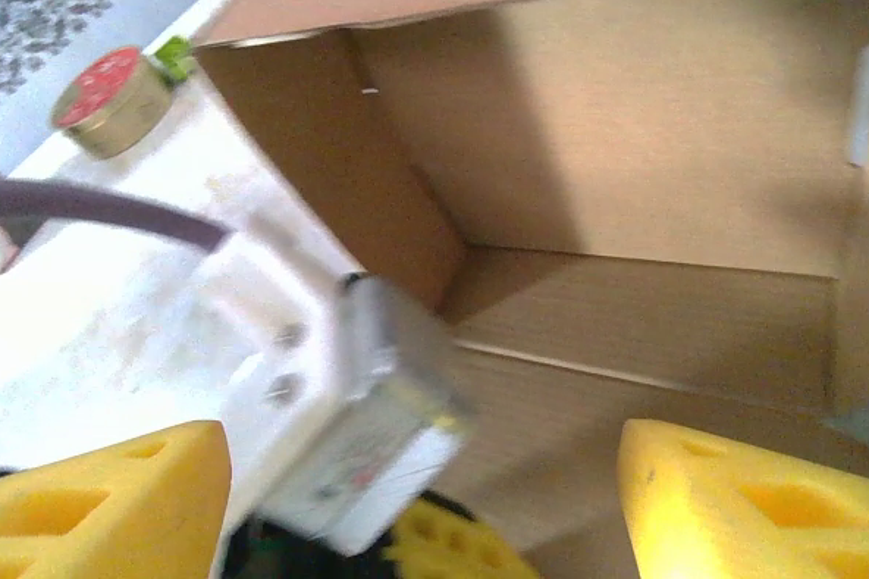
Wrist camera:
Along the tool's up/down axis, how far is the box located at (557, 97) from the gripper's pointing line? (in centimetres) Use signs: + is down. -3.2
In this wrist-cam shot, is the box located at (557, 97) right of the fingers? yes
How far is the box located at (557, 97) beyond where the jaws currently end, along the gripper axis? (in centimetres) 11.0
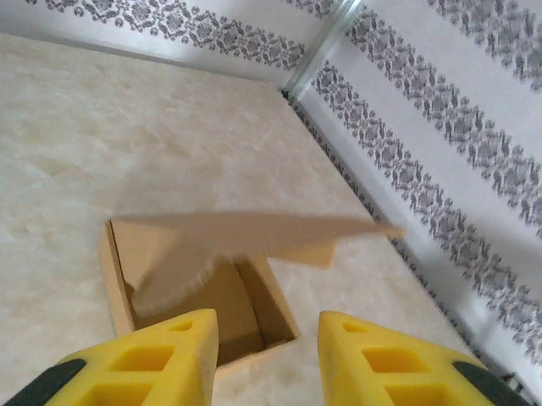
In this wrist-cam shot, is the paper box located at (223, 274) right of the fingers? no
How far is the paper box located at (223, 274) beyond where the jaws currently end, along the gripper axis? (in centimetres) 24.1
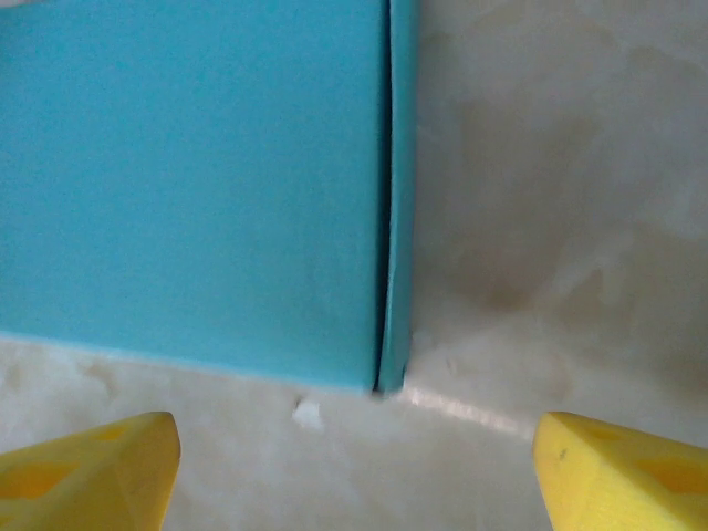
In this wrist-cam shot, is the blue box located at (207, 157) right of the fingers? no
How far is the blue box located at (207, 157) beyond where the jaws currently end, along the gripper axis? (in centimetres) 8.5
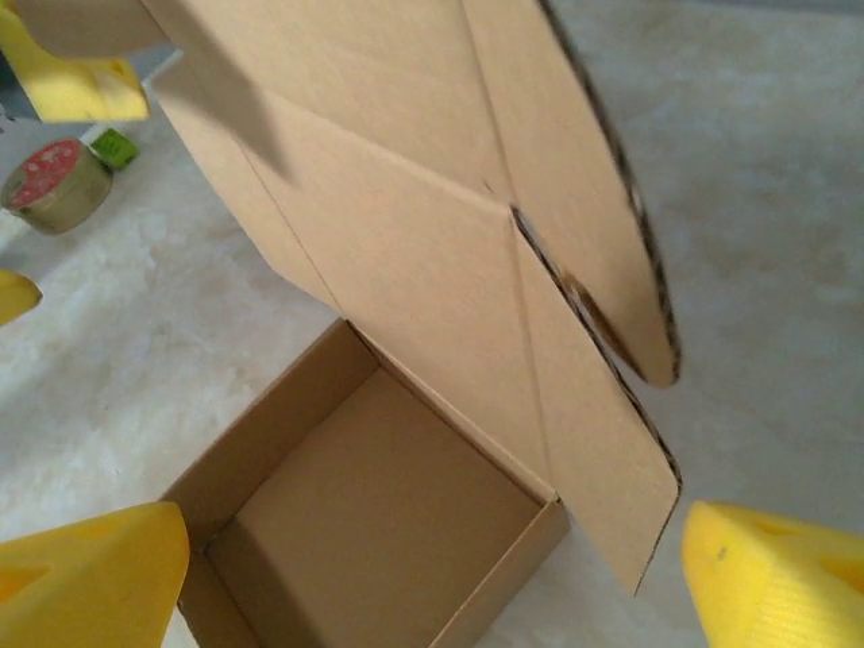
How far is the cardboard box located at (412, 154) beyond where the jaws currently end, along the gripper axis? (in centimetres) 4.5
